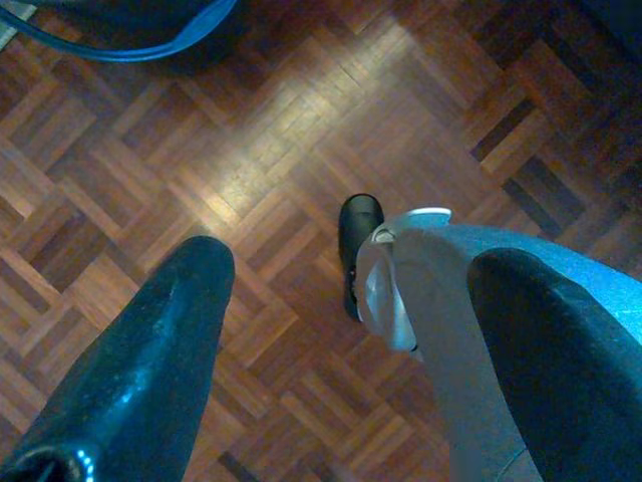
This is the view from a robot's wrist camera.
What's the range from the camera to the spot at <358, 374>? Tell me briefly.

From the lens, the spot at <358, 374> is about 65.2 cm away.

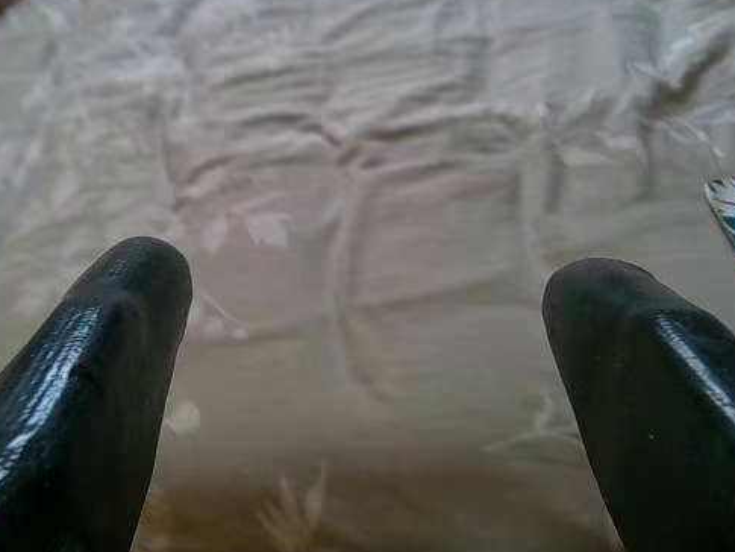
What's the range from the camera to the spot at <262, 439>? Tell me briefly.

From the lens, the spot at <262, 439> is about 38.0 cm away.

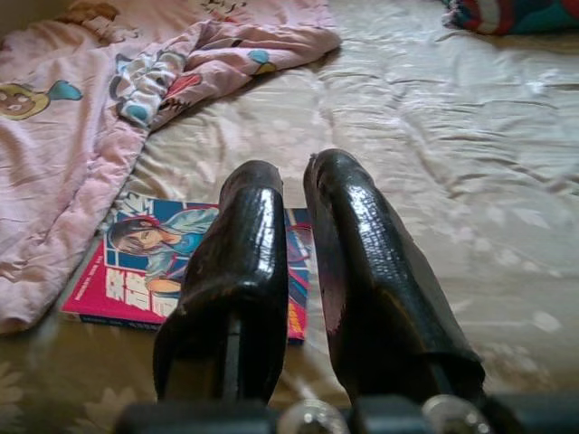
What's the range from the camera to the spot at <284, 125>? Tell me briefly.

From the lens, the spot at <284, 125> is about 57.1 cm away.

